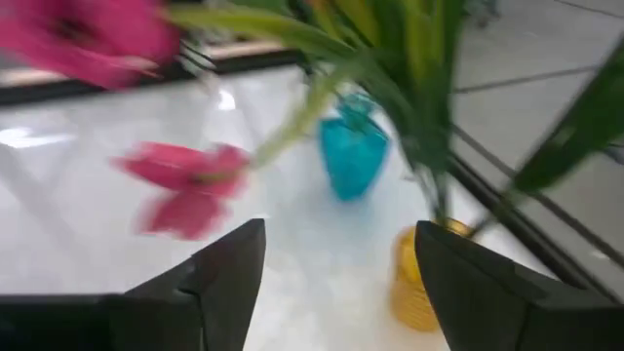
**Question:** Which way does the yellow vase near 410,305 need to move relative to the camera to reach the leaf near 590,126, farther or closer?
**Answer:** Closer

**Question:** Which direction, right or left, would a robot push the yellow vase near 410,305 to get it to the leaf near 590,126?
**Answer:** Right

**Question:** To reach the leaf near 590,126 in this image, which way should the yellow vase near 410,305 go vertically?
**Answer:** Up

